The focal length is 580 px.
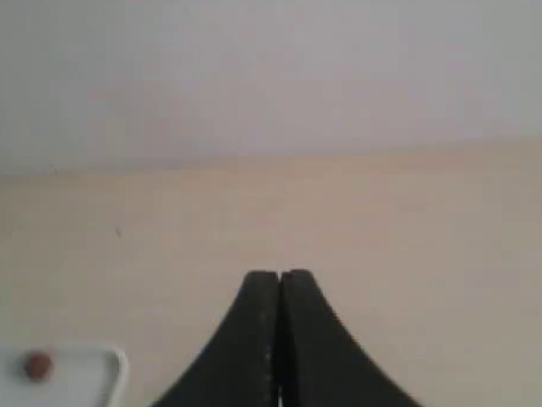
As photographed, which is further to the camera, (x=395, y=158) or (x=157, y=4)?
(x=395, y=158)

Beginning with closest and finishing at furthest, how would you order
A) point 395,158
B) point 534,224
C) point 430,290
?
point 430,290 → point 534,224 → point 395,158

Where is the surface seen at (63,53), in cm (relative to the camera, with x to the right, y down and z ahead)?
(-20.5, -14.8, 56.6)

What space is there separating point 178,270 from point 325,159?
8.14 inches

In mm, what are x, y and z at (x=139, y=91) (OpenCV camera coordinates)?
(-136, -116, 594)

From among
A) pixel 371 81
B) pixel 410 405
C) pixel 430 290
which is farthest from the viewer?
pixel 371 81

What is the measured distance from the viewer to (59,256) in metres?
0.602

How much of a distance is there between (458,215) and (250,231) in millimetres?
202

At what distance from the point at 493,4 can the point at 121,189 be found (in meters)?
0.435

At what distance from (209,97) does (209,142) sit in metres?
0.062

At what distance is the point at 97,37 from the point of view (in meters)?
0.550

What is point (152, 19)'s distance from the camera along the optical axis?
53.3cm

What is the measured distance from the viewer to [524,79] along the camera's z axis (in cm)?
56.3

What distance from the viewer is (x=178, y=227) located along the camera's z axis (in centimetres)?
60.7

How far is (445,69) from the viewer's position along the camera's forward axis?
557 millimetres

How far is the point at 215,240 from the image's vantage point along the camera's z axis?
584 mm

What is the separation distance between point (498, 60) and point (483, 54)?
1.7cm

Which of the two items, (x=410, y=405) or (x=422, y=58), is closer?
(x=410, y=405)

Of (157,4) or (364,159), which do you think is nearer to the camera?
(157,4)

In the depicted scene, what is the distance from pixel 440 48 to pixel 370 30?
0.070 metres

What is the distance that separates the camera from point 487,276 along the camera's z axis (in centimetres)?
50.0

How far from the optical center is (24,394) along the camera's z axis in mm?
486

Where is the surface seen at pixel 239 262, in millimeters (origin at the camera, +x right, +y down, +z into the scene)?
(-30, 55, 557)
